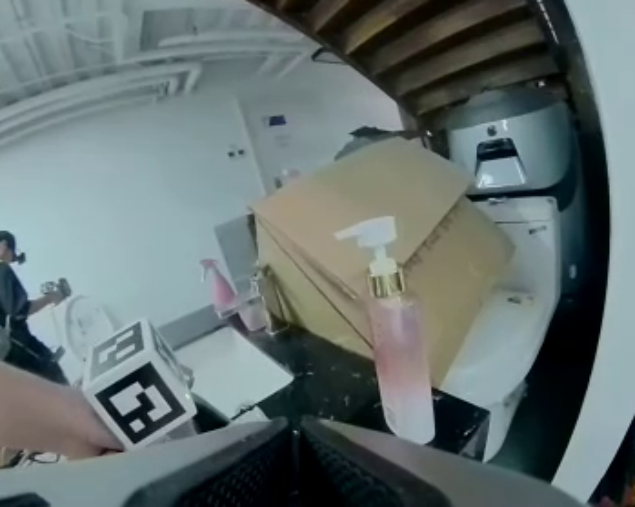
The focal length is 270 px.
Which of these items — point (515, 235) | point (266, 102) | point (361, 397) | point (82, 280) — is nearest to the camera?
point (361, 397)

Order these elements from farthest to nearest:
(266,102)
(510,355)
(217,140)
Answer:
(266,102) > (217,140) > (510,355)

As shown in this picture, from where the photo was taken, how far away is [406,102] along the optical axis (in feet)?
7.27

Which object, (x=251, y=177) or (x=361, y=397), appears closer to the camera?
(x=361, y=397)

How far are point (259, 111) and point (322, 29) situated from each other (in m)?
1.41

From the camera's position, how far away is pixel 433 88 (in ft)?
6.72

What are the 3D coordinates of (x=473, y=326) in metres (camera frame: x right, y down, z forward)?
(0.370, 0.165, 0.586)

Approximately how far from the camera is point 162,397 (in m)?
0.17

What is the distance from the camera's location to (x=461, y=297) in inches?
20.45

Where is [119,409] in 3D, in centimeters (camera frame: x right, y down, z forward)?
(-14.9, 11.6, 15.6)

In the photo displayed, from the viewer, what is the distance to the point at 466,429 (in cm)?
26.5

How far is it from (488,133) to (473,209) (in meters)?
0.57

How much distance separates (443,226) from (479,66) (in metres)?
1.93

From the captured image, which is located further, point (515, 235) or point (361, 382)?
point (515, 235)

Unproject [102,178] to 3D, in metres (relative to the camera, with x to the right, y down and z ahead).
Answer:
(-1.826, -0.682, 1.941)

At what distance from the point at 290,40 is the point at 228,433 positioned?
3111 mm

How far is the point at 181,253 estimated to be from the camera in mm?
2367

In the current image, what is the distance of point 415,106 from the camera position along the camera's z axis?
2263 millimetres

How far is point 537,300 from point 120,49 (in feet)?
8.51

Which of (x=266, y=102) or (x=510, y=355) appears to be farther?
(x=266, y=102)

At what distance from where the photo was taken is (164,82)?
80.09 inches

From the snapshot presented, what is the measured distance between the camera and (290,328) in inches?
26.21

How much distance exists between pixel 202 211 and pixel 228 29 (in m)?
1.66
